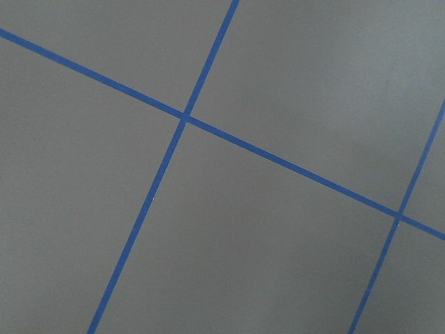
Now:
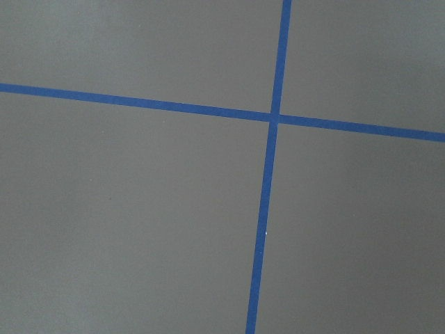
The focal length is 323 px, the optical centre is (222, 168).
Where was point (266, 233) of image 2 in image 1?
[154, 199]
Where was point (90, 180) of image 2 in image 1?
[20, 119]
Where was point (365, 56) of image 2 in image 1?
[262, 94]
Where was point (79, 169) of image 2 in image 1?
[13, 107]
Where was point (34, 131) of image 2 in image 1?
out of view
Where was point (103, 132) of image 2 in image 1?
[42, 83]
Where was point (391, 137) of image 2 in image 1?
[261, 157]
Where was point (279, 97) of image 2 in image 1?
[193, 103]
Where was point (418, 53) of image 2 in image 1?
[297, 105]
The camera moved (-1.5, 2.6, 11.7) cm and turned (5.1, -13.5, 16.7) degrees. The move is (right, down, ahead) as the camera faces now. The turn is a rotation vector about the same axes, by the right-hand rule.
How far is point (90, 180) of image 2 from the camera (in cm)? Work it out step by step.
Same point in image 1: (20, 119)
Lens distortion: small
Without the rotation = (20, 119) rotated by (-5.1, 13.5, -16.7) degrees = (112, 195)
Disparity in x = 112 - 90 = 22 px
Pixels from centre = 112 - 222 = -110 px
Depth = (focal length * move right - pixels from centre * move ahead) / disparity = (323 * (-1.5) - (-110) * 11.7) / 22 = (-484.5 - (-1287)) / 22 = 802.5 / 22 = 36.5 cm
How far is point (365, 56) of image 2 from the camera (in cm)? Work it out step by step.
Same point in image 1: (262, 94)
Lens distortion: small
Without the rotation = (262, 94) rotated by (-5.1, 13.5, -16.7) degrees = (320, 101)
Disparity in x = 320 - 365 = -45 px
Pixels from centre = 320 - 222 = 98 px
Depth = (focal length * move right - pixels from centre * move ahead) / disparity = (323 * (-1.5) - 98 * 11.7) / (-45) = (-484.5 - 1146.6) / (-45) = -1631.1 / (-45) = 36.2 cm
